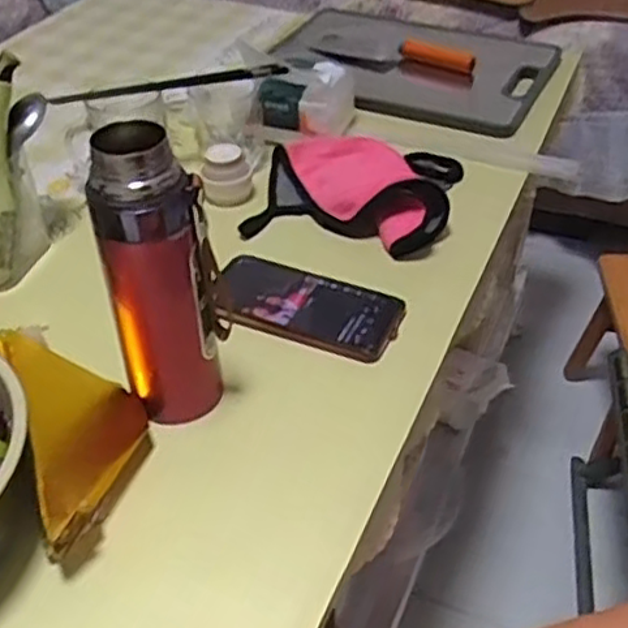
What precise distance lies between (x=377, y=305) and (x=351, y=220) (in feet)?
0.397

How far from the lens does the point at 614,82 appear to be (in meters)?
1.300

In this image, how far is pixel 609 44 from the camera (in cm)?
127.9

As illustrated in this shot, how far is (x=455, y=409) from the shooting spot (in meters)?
1.010

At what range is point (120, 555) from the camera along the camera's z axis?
1.716ft

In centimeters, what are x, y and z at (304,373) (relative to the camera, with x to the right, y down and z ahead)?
(-0.8, 4.7, 63.5)

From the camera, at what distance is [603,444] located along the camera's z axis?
1104mm

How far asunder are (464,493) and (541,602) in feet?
0.616

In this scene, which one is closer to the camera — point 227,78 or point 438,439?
point 227,78

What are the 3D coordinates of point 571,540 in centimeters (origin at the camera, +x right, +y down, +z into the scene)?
(34.9, 30.7, 108.5)

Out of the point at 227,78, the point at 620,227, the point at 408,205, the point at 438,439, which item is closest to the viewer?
the point at 408,205

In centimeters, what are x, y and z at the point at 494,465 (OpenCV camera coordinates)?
(24.7, 20.8, 109.7)

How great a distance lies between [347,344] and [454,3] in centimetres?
102.7

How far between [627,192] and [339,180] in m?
0.808

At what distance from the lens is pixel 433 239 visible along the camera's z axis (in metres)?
0.731

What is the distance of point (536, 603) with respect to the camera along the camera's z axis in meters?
1.071

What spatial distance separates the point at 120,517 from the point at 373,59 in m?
0.723

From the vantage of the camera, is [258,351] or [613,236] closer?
[258,351]

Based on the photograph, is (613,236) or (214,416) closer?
(214,416)

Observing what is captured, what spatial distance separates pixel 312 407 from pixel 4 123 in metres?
0.355

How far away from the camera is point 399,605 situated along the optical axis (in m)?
0.926

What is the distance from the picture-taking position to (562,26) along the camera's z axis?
127.6 cm

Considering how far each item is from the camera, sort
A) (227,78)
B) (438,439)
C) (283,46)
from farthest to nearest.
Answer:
1. (283,46)
2. (438,439)
3. (227,78)
